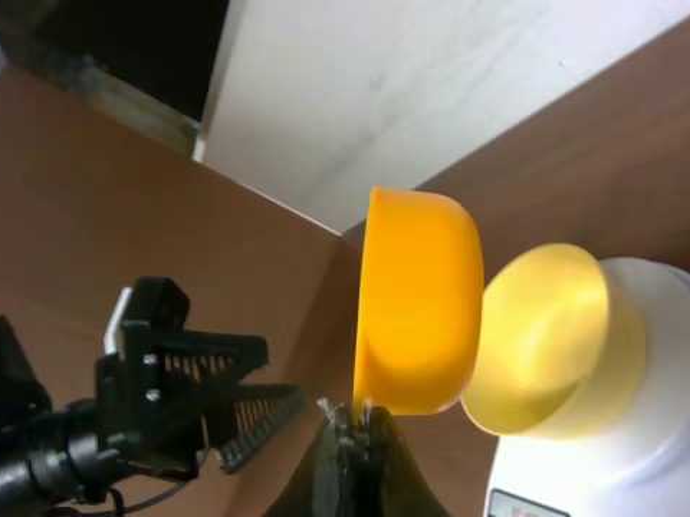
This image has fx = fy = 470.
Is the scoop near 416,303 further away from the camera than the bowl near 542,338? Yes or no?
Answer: no
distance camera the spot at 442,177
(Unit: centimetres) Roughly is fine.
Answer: 73 cm
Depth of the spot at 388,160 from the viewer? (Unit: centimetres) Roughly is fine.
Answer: 76 cm
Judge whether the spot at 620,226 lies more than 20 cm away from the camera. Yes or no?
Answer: yes
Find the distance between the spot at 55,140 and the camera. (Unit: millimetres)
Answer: 951 mm
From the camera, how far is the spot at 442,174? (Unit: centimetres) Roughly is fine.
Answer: 73 cm
